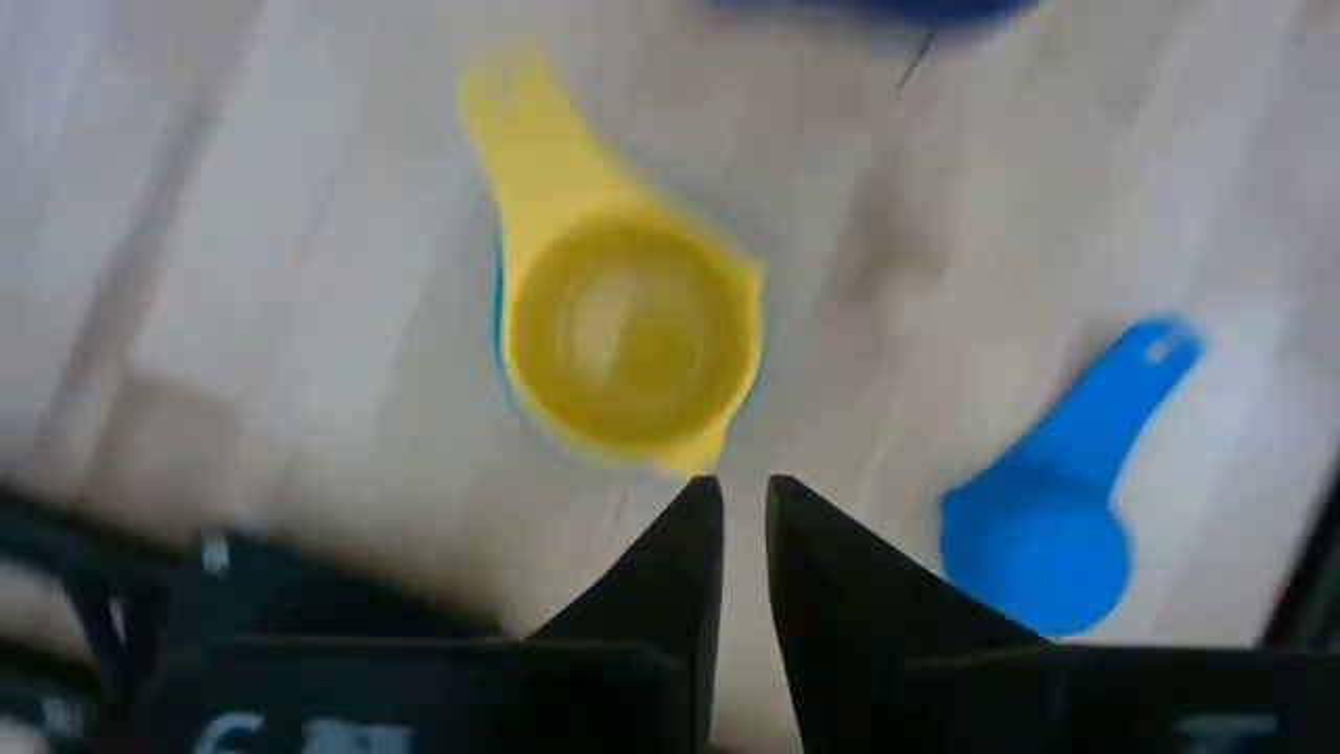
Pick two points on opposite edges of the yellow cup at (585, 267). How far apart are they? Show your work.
Real size ≈ 7.1 cm
Opposite edges: (503, 281), (731, 245)
Size in the image = √((731 - 503)² + (281 - 245)²) = 231 px
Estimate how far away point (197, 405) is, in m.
0.26
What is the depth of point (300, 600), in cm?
24.3
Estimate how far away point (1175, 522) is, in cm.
28.6
